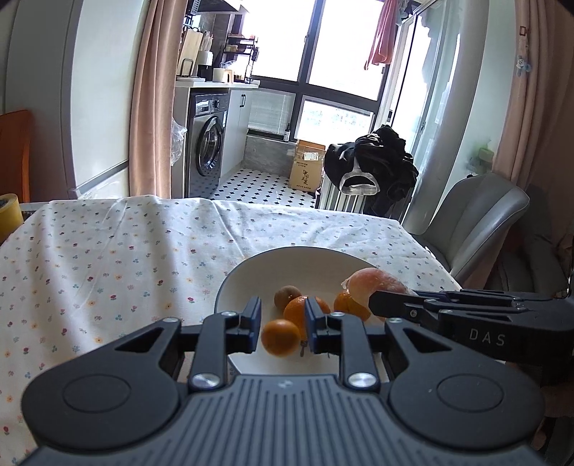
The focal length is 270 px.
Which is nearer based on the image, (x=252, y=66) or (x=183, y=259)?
(x=183, y=259)

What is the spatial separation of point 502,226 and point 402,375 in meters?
0.96

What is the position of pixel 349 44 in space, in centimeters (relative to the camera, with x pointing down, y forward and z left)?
(-191.8, 205.1, -64.9)

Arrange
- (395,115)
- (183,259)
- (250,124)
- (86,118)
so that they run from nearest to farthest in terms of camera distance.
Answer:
(183,259), (86,118), (395,115), (250,124)

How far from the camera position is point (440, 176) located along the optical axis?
1.11m

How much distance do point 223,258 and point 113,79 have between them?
904 mm

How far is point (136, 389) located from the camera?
0.05 m

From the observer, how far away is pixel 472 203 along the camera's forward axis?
3.136 feet

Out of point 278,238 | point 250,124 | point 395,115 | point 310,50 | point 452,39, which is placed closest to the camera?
point 278,238

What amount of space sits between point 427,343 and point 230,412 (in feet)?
0.22

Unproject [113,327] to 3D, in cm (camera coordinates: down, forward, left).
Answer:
(8.5, 20.7, 16.3)

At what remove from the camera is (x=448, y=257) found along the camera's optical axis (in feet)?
3.40

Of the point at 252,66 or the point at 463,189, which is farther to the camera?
the point at 252,66

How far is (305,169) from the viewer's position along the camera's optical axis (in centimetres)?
244.0

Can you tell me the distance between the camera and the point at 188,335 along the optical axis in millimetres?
89

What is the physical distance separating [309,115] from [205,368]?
2887 mm

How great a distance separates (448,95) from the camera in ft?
3.08

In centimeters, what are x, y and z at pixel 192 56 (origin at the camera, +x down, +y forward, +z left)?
(-113.3, 130.2, 56.9)

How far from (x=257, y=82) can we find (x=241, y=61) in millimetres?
301

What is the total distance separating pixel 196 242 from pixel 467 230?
3.549ft

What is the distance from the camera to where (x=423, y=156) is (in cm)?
131.0

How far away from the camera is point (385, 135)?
44.83 inches

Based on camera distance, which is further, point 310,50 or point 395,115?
point 310,50
